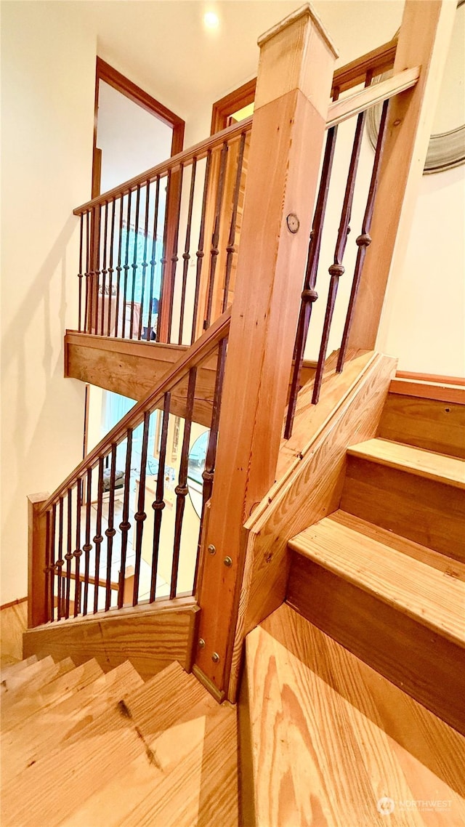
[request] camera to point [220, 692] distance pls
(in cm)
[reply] approx. 89.2 cm
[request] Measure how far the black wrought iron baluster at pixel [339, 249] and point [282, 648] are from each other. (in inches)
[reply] approx. 36.0 in
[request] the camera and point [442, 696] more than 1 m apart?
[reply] no
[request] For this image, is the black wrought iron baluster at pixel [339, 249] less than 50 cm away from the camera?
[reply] no
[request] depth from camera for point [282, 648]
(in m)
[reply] approx. 0.845 m
